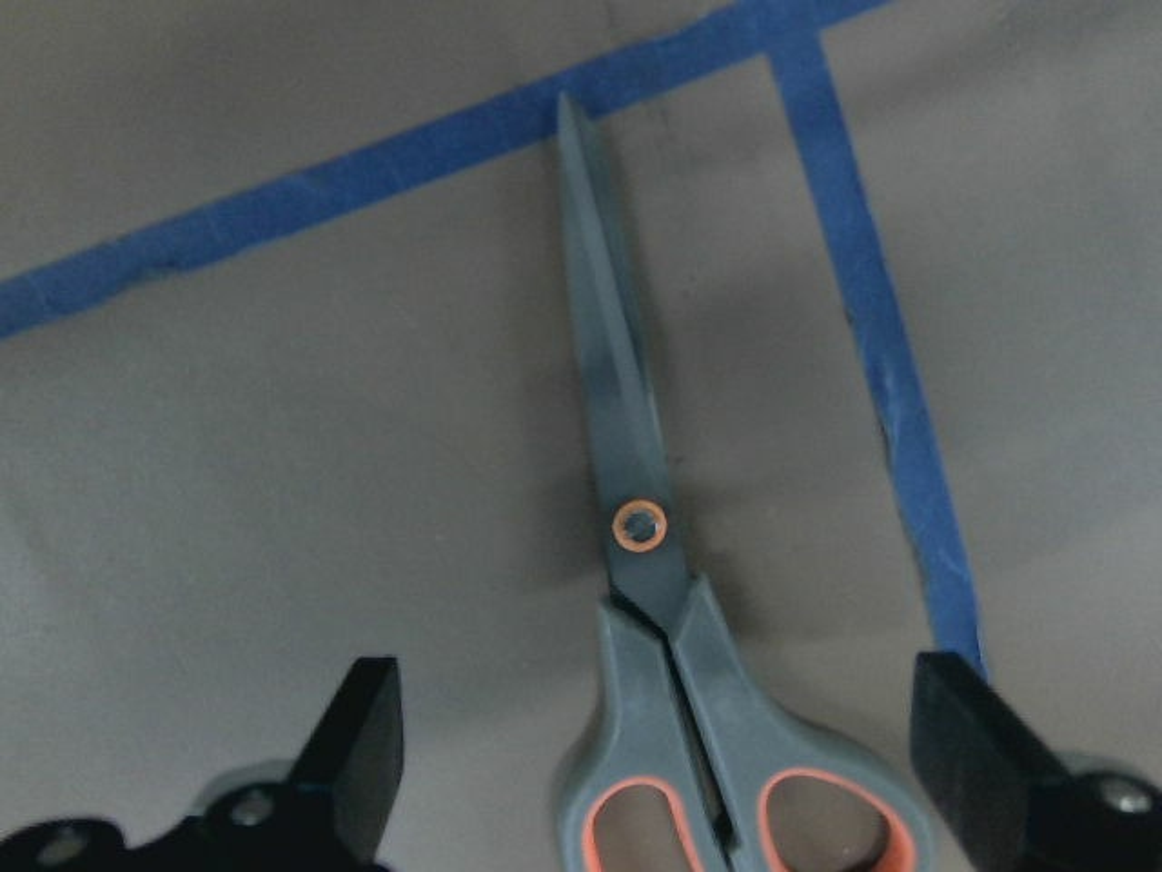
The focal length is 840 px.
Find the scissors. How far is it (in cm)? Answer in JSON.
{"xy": [687, 718], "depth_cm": 18.1}
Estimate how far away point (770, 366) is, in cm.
17.3
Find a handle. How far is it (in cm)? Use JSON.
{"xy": [759, 745], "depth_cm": 17.9}
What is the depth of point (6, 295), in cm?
16.4
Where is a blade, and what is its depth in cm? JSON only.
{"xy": [627, 453], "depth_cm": 17.3}
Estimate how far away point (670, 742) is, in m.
0.18
